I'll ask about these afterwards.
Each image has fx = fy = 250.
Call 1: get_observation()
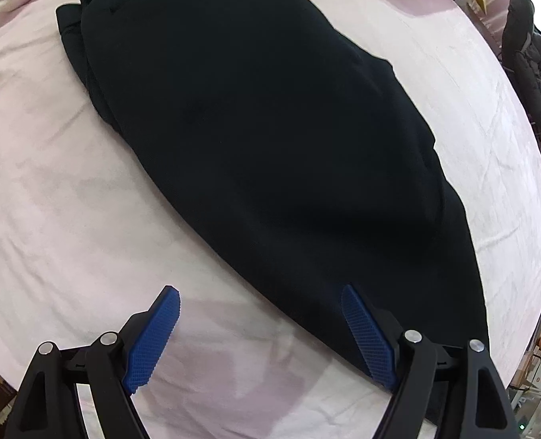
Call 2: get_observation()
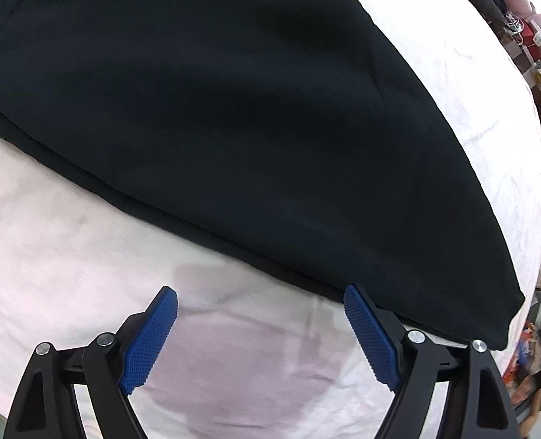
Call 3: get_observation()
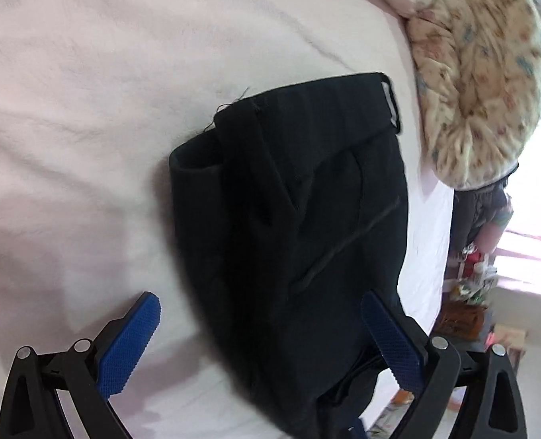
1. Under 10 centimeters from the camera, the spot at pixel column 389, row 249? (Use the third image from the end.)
No.
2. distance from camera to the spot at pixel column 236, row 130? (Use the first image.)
16.0 centimeters.
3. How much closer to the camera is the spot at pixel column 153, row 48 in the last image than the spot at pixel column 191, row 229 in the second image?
5.1 centimeters.
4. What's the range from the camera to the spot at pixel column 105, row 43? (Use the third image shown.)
7.2 centimeters.
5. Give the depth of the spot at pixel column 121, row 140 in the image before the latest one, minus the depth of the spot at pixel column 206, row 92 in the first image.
-2.8 centimeters.
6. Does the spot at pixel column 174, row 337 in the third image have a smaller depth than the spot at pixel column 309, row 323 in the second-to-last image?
Yes.
